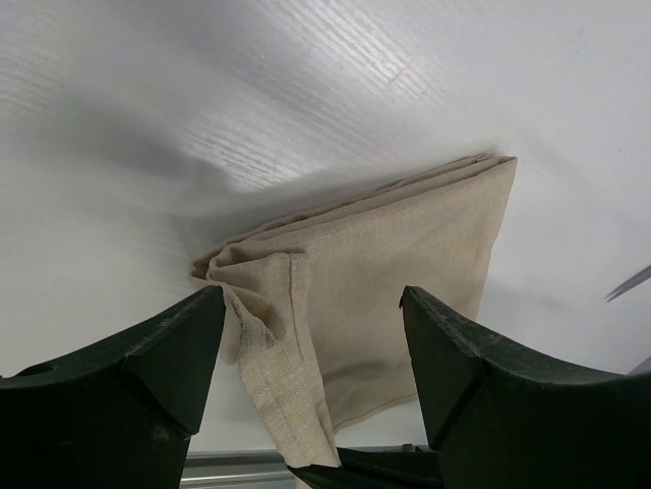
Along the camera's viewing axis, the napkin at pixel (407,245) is 0.243 m out.
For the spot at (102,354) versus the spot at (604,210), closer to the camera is the spot at (102,354).
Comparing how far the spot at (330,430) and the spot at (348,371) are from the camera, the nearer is the spot at (330,430).
